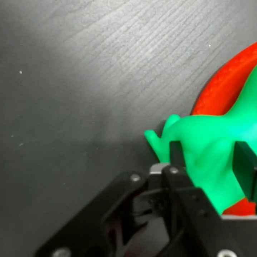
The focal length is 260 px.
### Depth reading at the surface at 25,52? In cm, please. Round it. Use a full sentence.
From the viewpoint of this photo, the surface at 25,52 is 21 cm away.

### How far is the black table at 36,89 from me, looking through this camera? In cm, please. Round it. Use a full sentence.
The black table at 36,89 has a depth from the camera of 21 cm.

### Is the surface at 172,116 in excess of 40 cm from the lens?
No.

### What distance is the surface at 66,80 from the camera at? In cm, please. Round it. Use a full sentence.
From the look of it, the surface at 66,80 is 21 cm from the camera.

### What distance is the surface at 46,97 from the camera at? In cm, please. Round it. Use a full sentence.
The depth at the surface at 46,97 is 22 cm.

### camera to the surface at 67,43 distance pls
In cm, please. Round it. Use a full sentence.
The distance from the camera to the surface at 67,43 is 21 cm.

